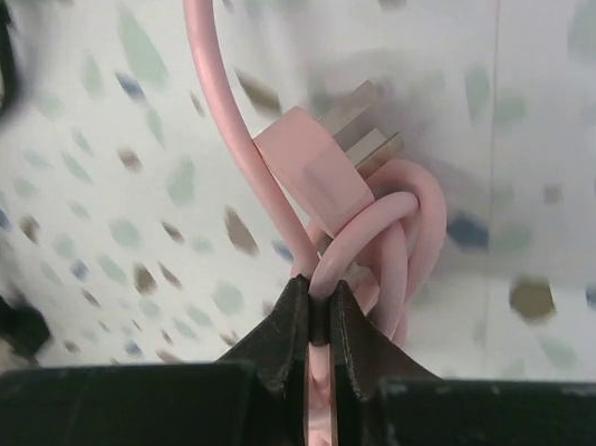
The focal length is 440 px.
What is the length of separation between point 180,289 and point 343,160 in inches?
5.24

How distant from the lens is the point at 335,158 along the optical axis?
0.115 metres

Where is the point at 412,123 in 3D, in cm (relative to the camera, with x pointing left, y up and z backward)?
(-3.4, 3.0, -13.1)

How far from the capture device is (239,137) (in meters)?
0.118

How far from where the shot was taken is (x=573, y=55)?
0.105 meters

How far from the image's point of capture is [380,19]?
12.0cm

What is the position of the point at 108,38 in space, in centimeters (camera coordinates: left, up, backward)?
(6.7, 6.5, -16.0)

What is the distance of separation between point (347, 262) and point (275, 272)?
0.226ft

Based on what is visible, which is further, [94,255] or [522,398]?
[94,255]

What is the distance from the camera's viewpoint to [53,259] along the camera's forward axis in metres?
0.251

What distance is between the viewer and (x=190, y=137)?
0.168 metres

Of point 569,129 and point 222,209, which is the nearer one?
point 569,129

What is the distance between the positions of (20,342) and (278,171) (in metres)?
0.252

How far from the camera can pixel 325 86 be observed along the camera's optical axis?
0.136 m

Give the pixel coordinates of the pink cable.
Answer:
[405, 219]

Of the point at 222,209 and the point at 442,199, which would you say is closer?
the point at 442,199

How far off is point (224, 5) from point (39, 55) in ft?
0.290

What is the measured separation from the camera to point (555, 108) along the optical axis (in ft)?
0.369
